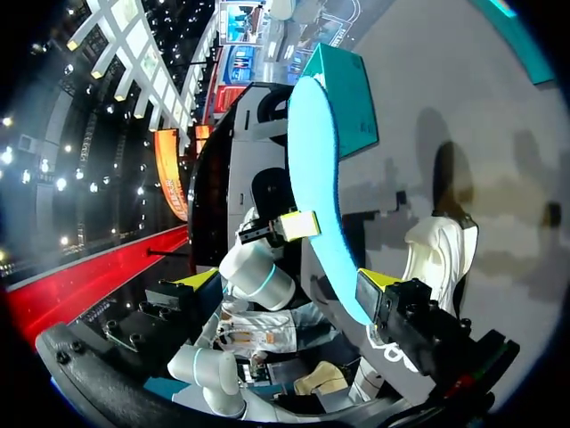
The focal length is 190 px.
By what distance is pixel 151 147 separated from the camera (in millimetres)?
5302

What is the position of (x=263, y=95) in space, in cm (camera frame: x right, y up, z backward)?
(-41.3, 175.8, -265.6)

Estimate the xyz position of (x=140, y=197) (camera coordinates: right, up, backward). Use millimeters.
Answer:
(-5053, 272, -4972)

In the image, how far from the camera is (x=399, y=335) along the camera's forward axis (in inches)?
2.13

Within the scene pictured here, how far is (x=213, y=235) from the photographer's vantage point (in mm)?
2544

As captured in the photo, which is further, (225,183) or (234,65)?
(234,65)

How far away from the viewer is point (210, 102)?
6357 millimetres

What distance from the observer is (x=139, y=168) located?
4.817 m

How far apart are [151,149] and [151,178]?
42.63 inches

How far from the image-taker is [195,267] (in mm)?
2469

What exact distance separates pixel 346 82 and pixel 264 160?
2.341 meters

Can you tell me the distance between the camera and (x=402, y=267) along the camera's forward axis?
33.5 cm

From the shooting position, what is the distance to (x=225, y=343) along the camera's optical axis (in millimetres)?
1140

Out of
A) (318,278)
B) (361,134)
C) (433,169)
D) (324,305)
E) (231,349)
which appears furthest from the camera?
(231,349)

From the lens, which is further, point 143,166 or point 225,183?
point 143,166

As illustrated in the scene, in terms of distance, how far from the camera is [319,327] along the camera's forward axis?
4.132ft

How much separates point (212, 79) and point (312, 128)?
8624 mm

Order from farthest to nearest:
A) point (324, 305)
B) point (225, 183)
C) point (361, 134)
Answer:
point (225, 183) > point (324, 305) > point (361, 134)

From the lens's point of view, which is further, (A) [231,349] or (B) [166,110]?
(B) [166,110]

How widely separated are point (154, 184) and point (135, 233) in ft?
6.476

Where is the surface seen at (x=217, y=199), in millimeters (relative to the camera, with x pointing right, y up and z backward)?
(-1007, 89, -2548)

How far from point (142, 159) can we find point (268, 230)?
6997 millimetres

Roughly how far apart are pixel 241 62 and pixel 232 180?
20.034 feet
